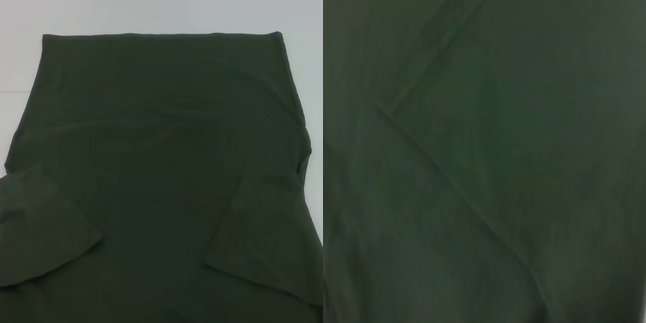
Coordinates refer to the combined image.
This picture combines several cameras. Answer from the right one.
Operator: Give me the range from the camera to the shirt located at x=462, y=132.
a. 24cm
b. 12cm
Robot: a.
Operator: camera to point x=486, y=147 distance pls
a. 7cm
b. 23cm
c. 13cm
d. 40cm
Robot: b.
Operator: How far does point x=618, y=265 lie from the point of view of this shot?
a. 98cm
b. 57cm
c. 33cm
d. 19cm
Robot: d.
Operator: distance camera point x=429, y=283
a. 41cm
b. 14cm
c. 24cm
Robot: c.
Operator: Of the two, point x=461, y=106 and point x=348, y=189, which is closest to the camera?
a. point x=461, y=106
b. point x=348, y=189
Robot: a.
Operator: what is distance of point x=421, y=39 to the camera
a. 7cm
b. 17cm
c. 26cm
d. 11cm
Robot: c.
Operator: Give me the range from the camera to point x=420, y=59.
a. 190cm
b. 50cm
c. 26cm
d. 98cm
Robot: c.
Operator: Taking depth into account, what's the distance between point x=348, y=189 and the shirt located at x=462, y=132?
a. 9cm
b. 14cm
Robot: a.
